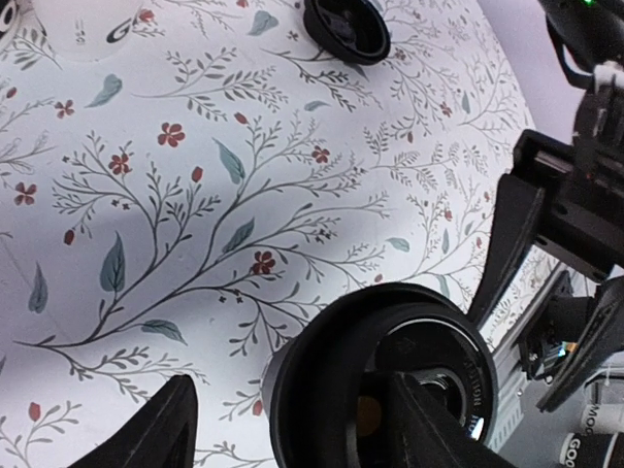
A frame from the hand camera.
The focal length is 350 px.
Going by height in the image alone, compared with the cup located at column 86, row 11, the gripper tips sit lower.
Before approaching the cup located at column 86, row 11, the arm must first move 10.1 cm left and 12.0 cm up.
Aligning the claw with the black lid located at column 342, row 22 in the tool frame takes 4.4 cm right and 12.2 cm up.
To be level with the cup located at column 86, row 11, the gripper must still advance 9.9 cm.
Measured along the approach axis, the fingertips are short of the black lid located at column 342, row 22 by 25.9 cm.
